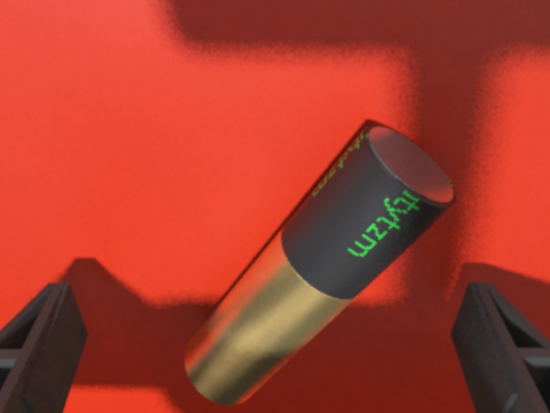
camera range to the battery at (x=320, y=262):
85 mm
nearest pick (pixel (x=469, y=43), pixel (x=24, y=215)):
Pixel (x=469, y=43)
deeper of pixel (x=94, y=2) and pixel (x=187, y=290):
Pixel (x=187, y=290)
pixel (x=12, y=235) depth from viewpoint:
106 mm
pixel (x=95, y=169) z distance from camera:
95 mm
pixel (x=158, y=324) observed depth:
123 mm
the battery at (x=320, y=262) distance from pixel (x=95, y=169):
44 mm
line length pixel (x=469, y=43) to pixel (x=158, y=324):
89 mm
